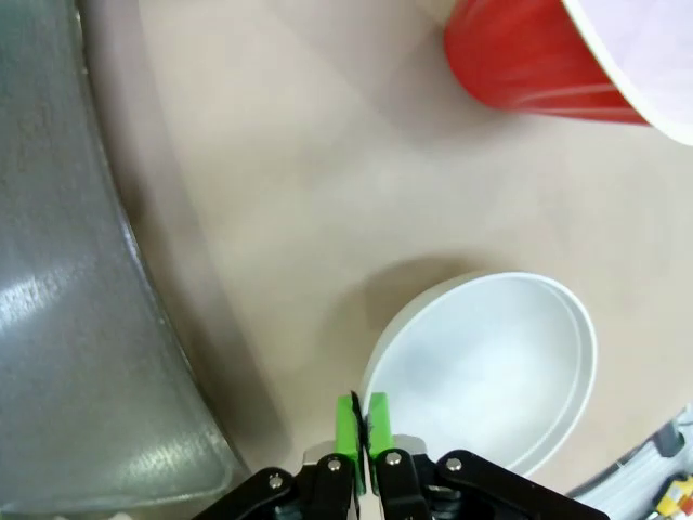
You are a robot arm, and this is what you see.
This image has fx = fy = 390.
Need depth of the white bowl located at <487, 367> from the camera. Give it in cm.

15.9 cm

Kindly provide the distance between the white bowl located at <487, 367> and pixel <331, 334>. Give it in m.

0.074 m

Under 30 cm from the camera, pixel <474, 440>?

yes

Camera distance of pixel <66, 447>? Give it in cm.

15.8 cm

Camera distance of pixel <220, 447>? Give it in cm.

18.4 cm

